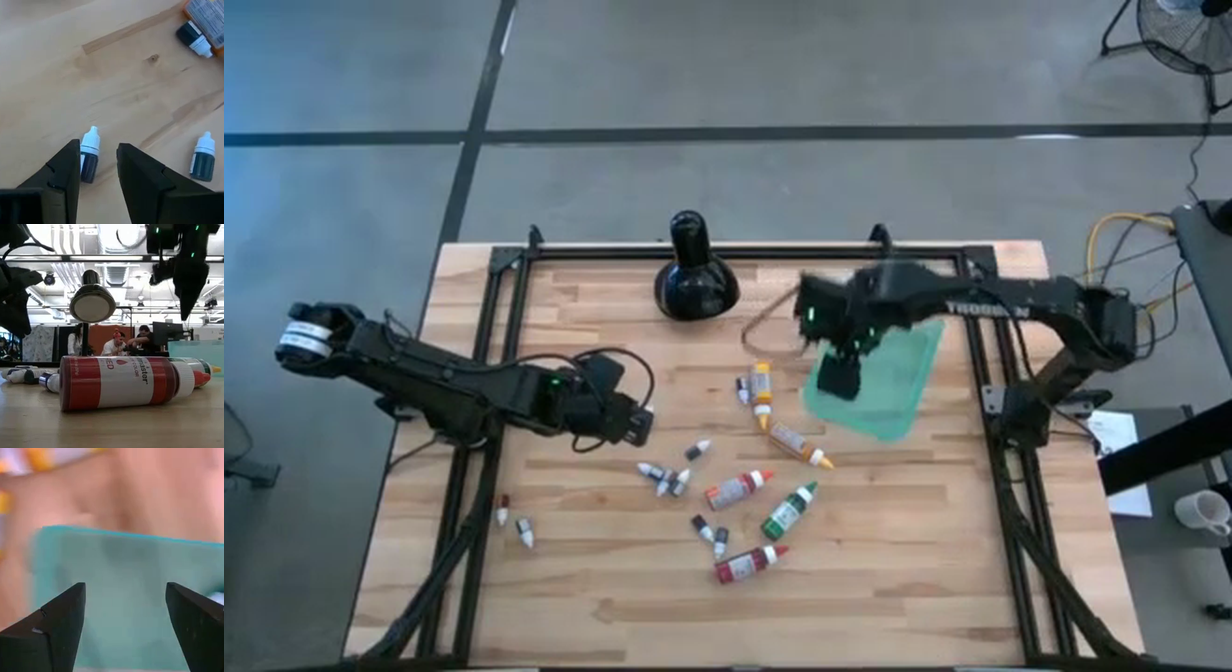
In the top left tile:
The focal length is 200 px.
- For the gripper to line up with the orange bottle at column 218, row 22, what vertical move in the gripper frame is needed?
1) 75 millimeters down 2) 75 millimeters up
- 2
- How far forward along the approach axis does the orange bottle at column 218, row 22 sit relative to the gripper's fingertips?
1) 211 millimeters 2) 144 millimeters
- 2
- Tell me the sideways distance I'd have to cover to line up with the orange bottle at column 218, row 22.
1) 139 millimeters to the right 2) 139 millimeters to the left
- 1
